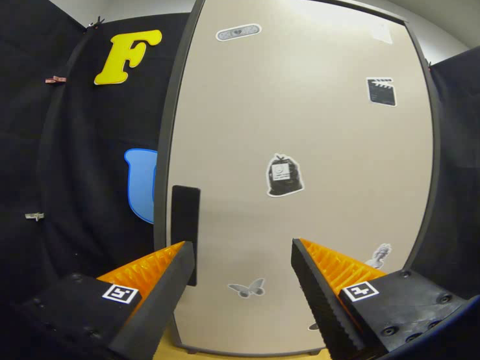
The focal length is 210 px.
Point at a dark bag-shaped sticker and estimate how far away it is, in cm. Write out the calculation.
Position in the image: (286, 184)
Edge pixels: (267, 175), (300, 175)
Size in pixels = 300 - 267 = 33 px
Real size ≈ 3.6 cm
Depth = focal length × real size / size in pixels = 210 × 3.6 / 33 = 22.9 cm
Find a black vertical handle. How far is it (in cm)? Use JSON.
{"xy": [184, 193], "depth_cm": 23.4}
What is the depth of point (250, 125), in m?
0.235
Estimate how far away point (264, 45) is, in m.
0.237
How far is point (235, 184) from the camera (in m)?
0.235
